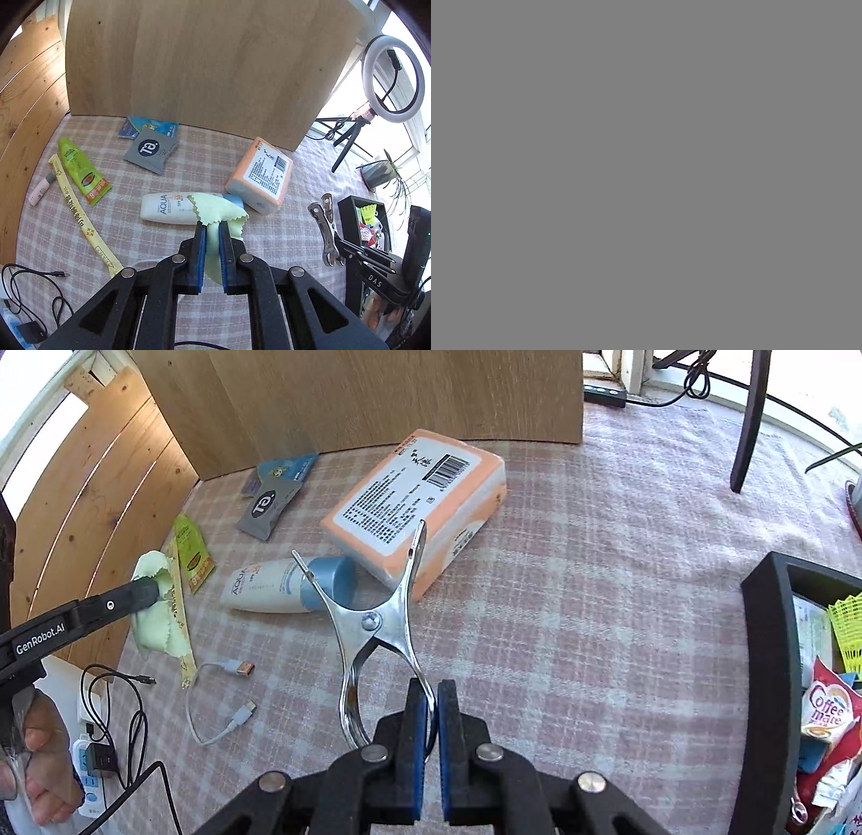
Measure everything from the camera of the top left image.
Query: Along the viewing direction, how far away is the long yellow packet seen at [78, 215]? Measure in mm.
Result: Around 170 mm.
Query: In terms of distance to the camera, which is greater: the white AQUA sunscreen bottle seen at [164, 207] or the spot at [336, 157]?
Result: The spot at [336, 157].
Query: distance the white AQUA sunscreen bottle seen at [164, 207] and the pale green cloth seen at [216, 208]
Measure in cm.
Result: Around 9.8 cm.
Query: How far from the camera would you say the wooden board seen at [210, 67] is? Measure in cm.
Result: Around 22.2 cm.
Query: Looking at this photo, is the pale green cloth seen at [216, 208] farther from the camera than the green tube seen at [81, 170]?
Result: No.
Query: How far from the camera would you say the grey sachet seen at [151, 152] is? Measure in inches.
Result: Around 9.8 in.
